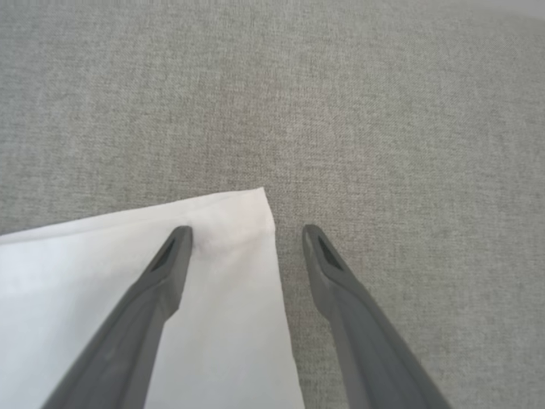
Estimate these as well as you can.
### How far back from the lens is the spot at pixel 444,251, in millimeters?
Maybe 119 millimeters.

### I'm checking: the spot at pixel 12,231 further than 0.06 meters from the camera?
yes

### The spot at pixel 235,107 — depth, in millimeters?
I'd say 116 millimeters.

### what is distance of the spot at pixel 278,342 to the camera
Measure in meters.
Maybe 0.099 meters.

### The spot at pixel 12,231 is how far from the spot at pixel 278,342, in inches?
The distance is about 4.0 inches.

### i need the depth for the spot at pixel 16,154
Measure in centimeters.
It's 9.6 centimeters away.

